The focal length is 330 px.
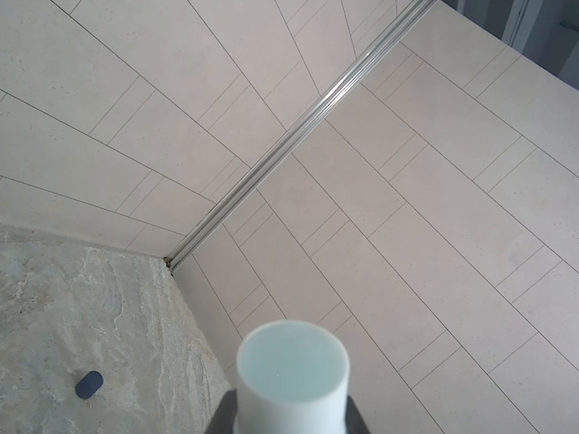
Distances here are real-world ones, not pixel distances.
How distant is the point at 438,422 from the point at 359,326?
0.218 metres

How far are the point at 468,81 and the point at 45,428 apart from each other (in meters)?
0.953

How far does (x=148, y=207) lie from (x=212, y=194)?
0.168 metres

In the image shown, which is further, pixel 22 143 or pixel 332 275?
pixel 332 275

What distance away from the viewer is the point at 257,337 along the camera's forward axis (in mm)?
75

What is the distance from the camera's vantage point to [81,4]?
0.435 m

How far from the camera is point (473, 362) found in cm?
65.4

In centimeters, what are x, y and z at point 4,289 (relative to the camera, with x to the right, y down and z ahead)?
(-41.0, 9.7, 46.4)

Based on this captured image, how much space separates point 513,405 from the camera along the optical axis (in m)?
0.620

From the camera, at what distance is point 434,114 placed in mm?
778

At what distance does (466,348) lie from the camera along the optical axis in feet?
2.176

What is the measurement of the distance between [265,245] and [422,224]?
379 mm

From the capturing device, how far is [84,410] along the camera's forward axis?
0.439 meters

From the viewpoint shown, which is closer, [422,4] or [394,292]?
[394,292]

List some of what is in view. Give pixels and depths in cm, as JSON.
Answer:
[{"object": "small dark blue cap", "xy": [88, 384], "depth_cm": 44.7}]

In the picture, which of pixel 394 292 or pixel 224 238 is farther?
pixel 224 238

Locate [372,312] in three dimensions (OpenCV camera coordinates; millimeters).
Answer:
(180, 198, 736)

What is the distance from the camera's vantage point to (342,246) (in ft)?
2.586
